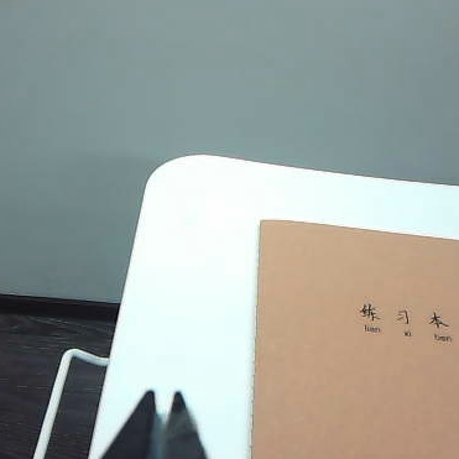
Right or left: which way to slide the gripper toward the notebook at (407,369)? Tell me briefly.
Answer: The notebook at (407,369) is positioned to the gripper's right.
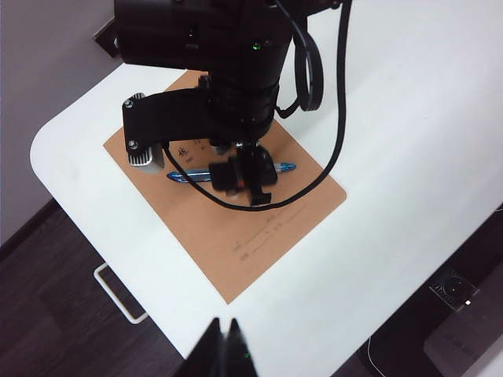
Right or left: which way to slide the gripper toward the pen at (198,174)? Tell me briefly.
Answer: The pen at (198,174) is positioned to the gripper's left.
